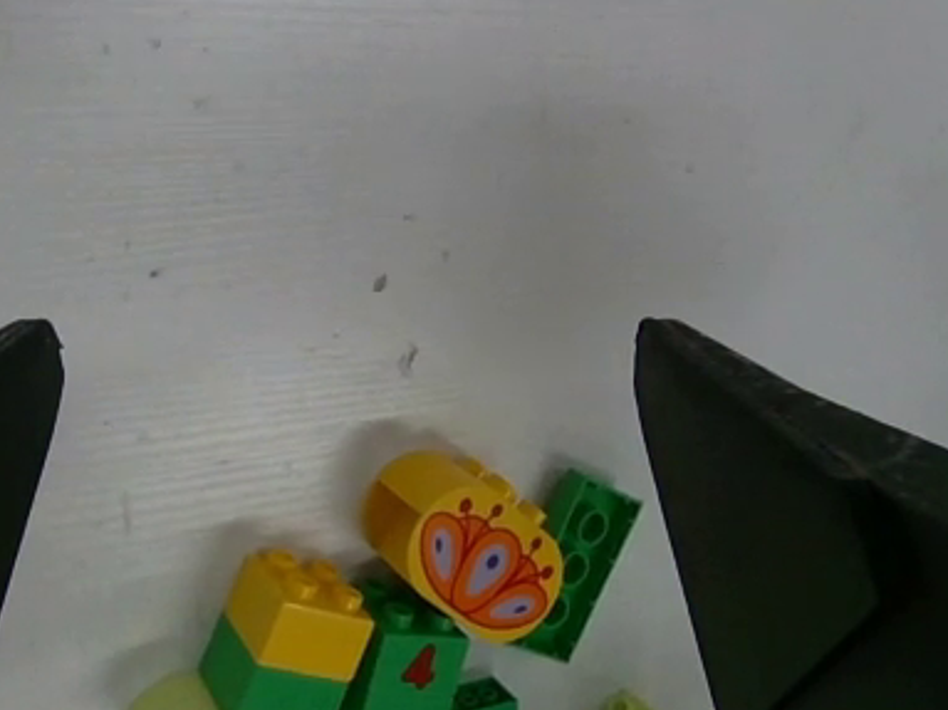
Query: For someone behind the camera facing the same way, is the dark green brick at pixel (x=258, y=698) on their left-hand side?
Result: yes
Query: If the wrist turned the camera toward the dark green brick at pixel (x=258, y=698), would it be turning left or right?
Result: left
